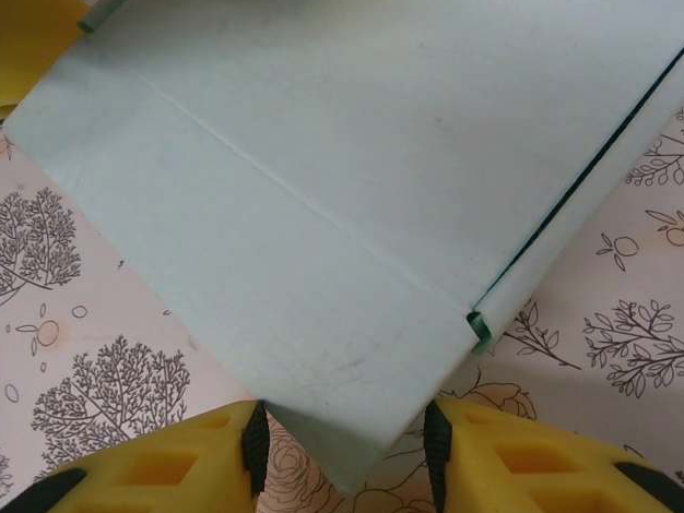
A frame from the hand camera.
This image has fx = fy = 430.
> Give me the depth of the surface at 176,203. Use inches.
4 inches
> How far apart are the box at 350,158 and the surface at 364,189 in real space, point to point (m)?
0.01 meters
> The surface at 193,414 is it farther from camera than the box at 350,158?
yep
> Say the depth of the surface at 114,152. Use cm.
12 centimeters
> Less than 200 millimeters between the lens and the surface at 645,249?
yep
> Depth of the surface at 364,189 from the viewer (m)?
0.10 meters
